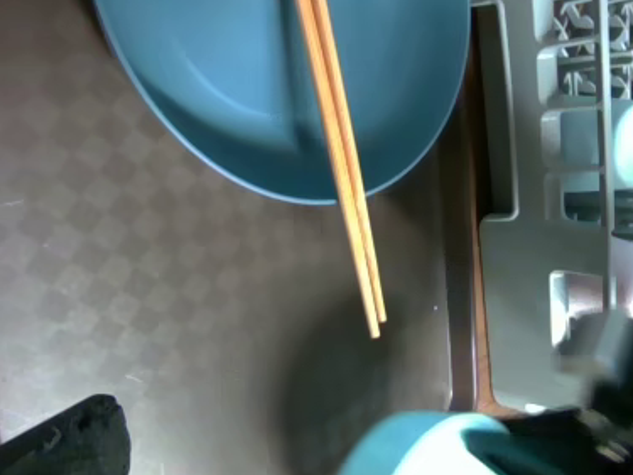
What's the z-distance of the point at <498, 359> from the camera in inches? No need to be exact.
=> From the viewpoint of this photo, the point at <498, 359> is 17 inches away.
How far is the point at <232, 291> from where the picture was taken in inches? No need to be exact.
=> Relative to the camera, the point at <232, 291> sits at a depth of 11 inches.
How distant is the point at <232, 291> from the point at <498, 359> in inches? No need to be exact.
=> The point at <498, 359> and the point at <232, 291> sit about 10 inches from each other.
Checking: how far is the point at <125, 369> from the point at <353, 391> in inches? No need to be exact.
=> The straight-line distance between the point at <125, 369> and the point at <353, 391> is 6 inches.
